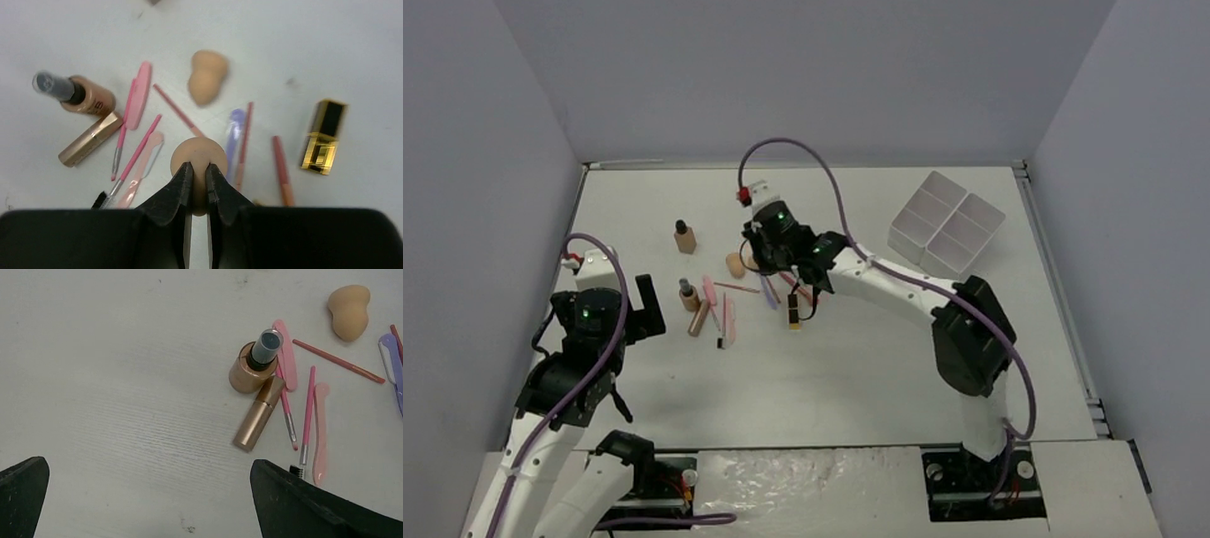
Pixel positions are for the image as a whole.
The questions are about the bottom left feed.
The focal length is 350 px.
### Can you tell how far the upright tan bottle at 254,365 is from the camera?
a. 29.9 centimeters b. 20.2 centimeters
a

### In this wrist-cam shot, is the upright tan bottle at 254,365 on the left or the right side of the fingers?
a. right b. left
a

